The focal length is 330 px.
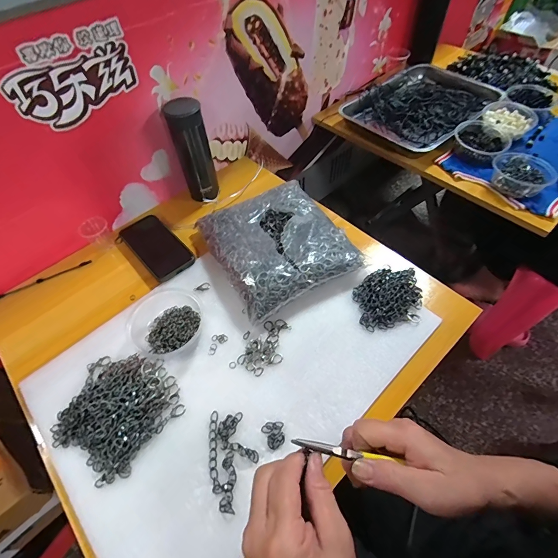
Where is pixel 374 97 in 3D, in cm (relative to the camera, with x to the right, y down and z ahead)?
(24.4, -46.5, 84.6)

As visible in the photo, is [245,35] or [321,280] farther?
[245,35]

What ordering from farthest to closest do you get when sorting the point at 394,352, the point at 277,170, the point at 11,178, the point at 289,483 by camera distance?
the point at 277,170 > the point at 11,178 > the point at 394,352 > the point at 289,483

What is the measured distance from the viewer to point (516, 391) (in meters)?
0.913

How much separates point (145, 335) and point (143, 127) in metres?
0.390

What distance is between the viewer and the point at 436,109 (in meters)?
0.814

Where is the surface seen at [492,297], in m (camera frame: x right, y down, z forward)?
(0.647, 0.056, 0.998)

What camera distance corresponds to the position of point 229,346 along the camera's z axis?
20.22 inches

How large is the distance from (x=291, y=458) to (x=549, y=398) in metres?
0.972

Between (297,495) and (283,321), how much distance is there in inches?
11.93

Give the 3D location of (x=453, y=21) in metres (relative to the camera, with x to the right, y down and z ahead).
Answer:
(0.571, -0.845, 1.081)

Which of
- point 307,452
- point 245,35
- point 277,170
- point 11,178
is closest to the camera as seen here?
point 307,452

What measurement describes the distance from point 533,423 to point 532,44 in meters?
1.204

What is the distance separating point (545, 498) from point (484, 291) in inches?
33.08

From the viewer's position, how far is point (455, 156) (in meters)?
0.719

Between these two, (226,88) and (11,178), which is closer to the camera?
(11,178)

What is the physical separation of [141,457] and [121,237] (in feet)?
1.337

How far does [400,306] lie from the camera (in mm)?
526

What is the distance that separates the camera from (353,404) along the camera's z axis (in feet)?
1.491

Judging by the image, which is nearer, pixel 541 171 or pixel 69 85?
pixel 69 85

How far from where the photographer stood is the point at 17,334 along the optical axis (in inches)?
21.90

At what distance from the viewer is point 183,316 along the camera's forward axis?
0.529 meters

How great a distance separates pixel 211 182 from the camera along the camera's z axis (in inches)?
28.06
